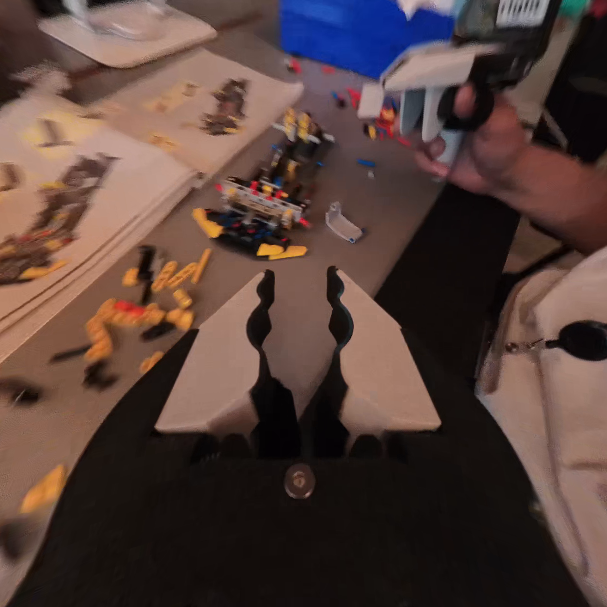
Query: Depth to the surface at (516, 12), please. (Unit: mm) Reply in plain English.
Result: 218 mm from the camera.
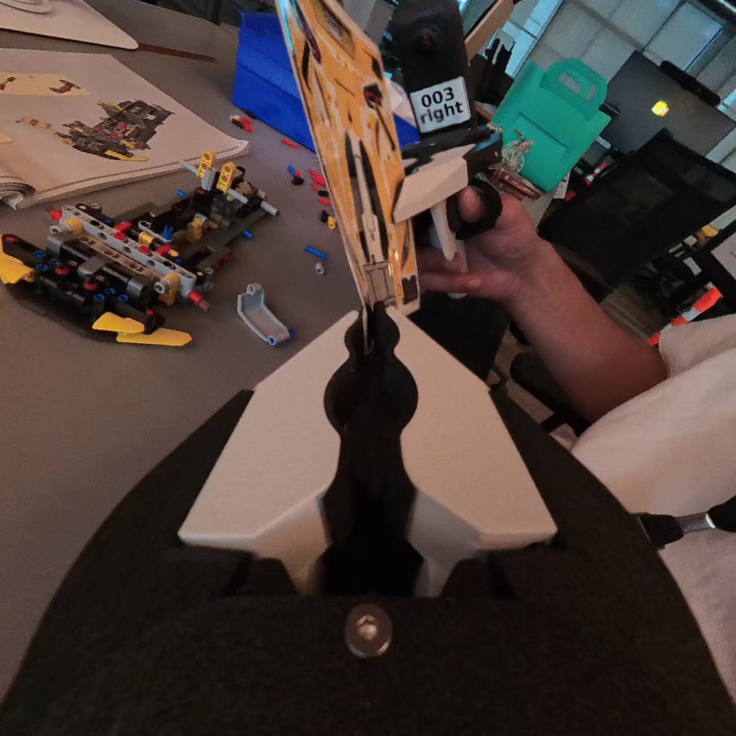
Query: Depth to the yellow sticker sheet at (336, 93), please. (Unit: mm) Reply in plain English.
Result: 128 mm from the camera.
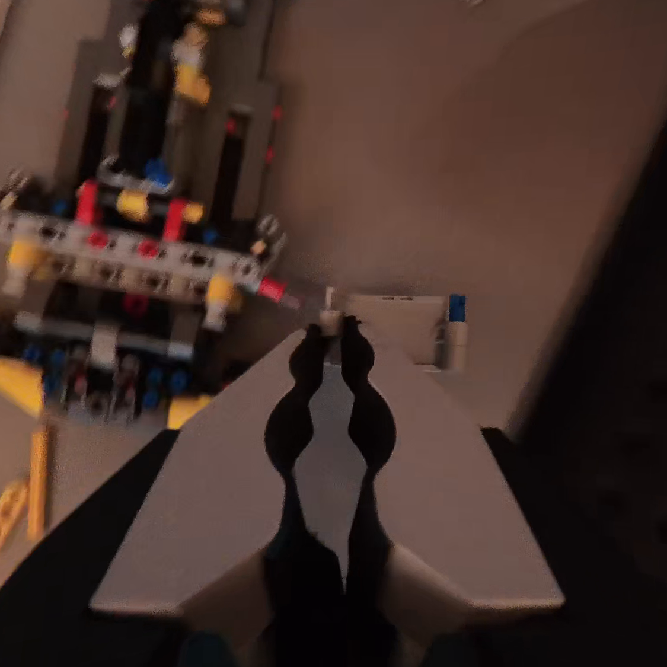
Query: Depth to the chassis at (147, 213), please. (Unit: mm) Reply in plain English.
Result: 162 mm from the camera.
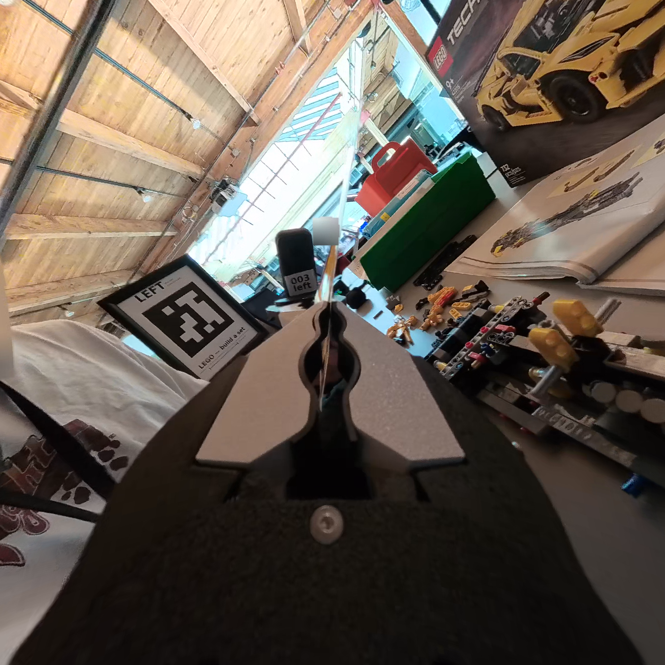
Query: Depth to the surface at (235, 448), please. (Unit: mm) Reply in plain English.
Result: 67 mm from the camera.
